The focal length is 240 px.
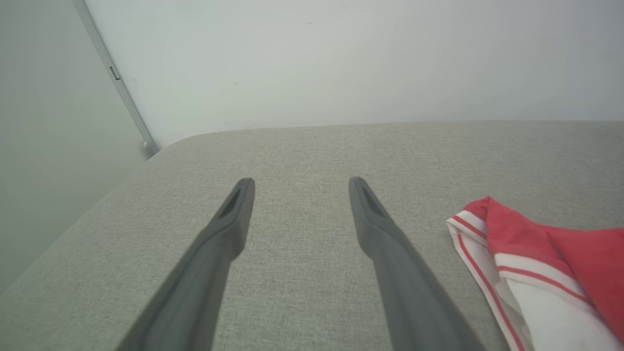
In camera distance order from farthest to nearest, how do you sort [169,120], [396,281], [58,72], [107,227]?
[169,120]
[58,72]
[107,227]
[396,281]

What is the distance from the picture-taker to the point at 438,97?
1.897ft

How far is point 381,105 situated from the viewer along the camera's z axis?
2.001 feet

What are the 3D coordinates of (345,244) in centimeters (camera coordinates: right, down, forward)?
(3.1, 7.0, 21.5)

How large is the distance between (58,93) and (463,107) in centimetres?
96.2

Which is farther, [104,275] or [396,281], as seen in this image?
[104,275]

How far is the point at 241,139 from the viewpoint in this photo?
1.462ft

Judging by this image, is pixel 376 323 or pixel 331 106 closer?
pixel 376 323

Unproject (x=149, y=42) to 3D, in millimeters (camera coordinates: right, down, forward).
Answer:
(-422, -324, 609)

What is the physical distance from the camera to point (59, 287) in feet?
0.71

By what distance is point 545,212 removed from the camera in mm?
217

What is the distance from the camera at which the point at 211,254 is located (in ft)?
0.23

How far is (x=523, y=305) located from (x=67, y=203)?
0.82 m

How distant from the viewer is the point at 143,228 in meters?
0.27

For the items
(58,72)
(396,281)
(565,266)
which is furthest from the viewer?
(58,72)

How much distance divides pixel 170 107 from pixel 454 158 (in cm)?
75.4

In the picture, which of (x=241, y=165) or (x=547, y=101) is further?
(x=547, y=101)

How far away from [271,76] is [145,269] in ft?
1.70

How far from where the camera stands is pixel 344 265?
0.20 m

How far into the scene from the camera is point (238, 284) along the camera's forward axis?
19.6cm

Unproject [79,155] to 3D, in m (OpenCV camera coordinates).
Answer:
(-0.577, -0.027, 0.571)

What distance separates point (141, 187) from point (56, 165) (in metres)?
0.39

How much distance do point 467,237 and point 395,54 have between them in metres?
0.47
